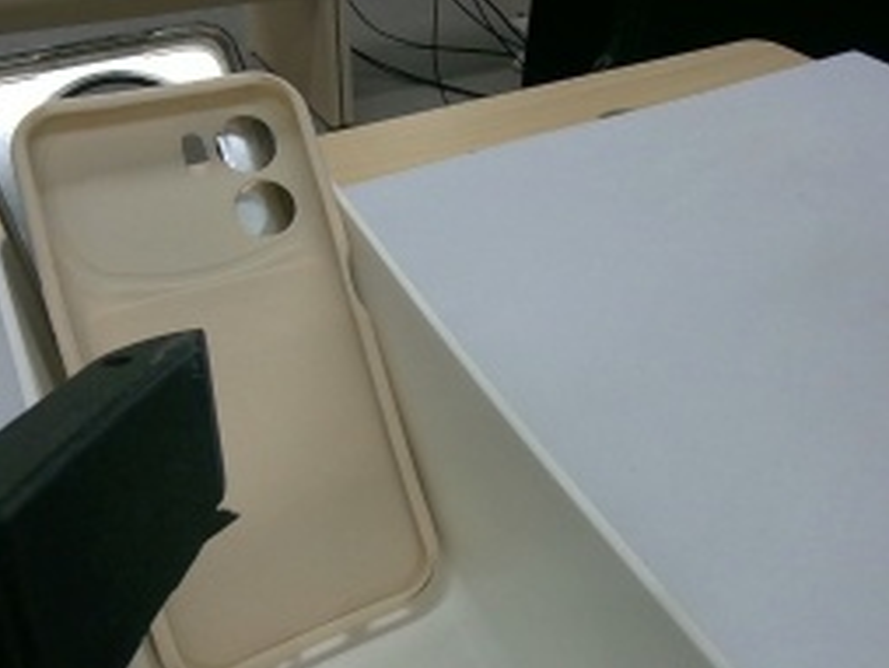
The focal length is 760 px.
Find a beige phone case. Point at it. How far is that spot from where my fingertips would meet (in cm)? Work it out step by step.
Where the fingertips would meet: pixel (578, 355), depth ≈ 11.4 cm
Beige phone case: pixel (183, 211), depth ≈ 22.6 cm
Forward = object depth - fingertip depth = 22.6 - 11.4 = 11.2 cm
Right of the fingertips ≈ -10.8 cm
Down from the fingertips ≈ -3.5 cm
Straight-line distance = √(forward² + right² + down²) = √(11.2² + (-10.8)² + (-3.5)²) = 15.9 cm
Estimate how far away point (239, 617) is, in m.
0.214
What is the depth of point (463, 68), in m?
2.090
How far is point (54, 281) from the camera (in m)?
0.204
